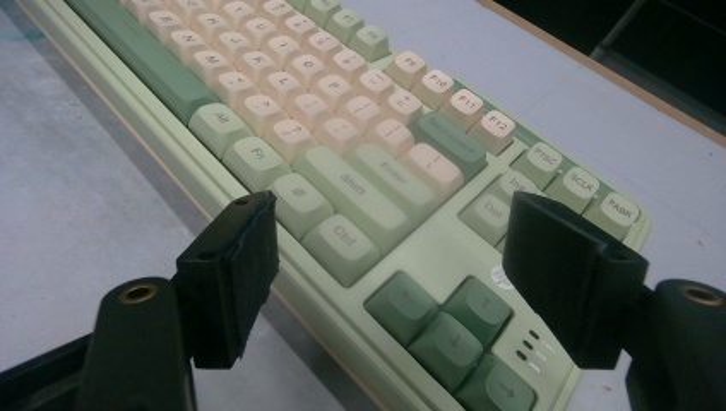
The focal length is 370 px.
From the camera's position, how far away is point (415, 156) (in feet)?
0.523

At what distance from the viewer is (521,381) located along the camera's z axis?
0.366 ft

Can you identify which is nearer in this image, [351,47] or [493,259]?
[493,259]

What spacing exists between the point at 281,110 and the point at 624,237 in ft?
0.522

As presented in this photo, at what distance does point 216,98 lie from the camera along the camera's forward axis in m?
0.159

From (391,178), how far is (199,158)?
0.075m

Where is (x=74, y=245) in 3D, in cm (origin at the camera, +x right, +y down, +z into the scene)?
(-10.2, 1.4, 13.0)

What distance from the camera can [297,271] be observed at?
0.125 m

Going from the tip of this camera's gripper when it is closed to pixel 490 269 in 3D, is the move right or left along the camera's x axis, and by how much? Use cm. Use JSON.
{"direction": "right", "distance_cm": 3.9}

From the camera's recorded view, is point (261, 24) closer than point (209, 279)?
No

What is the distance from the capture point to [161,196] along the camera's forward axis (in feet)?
0.499

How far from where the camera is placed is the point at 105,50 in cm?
16.7

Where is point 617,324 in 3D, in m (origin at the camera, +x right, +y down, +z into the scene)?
(0.048, 0.023, 0.070)

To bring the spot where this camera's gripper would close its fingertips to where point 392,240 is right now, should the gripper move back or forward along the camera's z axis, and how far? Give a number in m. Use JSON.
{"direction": "forward", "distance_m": 0.023}

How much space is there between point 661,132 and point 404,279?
31.8cm

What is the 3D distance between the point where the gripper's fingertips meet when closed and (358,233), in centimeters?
2.0

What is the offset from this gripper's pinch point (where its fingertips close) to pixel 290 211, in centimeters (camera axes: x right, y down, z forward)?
(-3.4, -0.4, 1.8)

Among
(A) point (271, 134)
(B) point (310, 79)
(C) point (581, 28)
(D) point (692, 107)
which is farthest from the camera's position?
(C) point (581, 28)

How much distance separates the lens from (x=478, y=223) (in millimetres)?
148

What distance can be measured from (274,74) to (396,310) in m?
0.121

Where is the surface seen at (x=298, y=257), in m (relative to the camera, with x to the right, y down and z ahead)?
(-0.021, 0.018, 0.126)

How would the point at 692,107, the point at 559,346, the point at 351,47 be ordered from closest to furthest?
1. the point at 559,346
2. the point at 351,47
3. the point at 692,107

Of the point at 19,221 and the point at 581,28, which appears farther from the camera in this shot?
the point at 581,28

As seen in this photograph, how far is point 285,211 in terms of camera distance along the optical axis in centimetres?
13.1

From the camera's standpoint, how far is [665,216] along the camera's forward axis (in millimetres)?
238

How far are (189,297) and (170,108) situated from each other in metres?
0.117
